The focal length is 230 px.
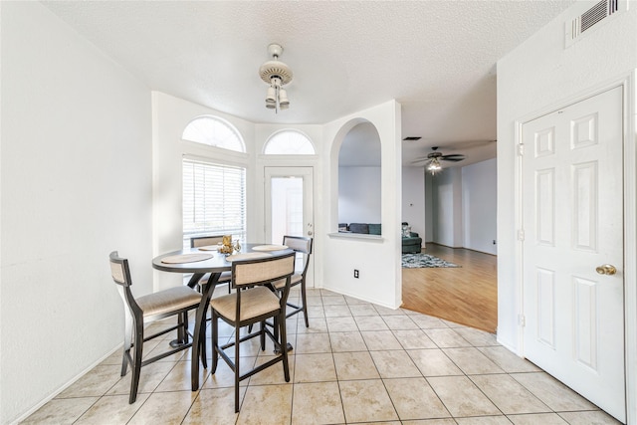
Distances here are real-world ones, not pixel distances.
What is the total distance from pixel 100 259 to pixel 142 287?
659 millimetres

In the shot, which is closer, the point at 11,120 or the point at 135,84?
the point at 11,120

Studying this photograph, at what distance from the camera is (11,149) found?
1417 millimetres

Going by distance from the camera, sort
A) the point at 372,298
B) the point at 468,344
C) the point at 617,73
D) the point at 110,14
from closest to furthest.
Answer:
the point at 617,73 < the point at 110,14 < the point at 468,344 < the point at 372,298

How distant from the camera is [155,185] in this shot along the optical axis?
269 centimetres

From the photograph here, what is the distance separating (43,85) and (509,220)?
3755 millimetres

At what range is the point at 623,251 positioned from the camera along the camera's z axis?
1.36 metres

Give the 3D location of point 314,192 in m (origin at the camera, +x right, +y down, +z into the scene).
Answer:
(-0.07, -0.32, 3.78)

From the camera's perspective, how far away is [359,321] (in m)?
2.66

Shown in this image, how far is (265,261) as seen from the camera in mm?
1597

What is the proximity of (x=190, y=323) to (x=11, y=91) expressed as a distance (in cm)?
237

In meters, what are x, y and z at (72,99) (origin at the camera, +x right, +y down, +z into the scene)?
(-1.88, -0.87, 1.78)

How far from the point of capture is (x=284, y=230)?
3.81 metres

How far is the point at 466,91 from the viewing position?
110 inches

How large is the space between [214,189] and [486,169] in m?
7.32

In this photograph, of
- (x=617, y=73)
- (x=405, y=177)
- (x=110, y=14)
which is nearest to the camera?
(x=617, y=73)

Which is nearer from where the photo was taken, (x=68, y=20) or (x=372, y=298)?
(x=68, y=20)

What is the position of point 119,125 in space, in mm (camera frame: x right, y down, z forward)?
(-1890, -824, 2215)

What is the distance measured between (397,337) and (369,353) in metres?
0.42

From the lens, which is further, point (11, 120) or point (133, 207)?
point (133, 207)

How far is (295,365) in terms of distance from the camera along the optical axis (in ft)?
6.24

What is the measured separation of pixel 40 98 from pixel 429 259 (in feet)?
22.7

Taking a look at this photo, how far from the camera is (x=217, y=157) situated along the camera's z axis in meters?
3.22
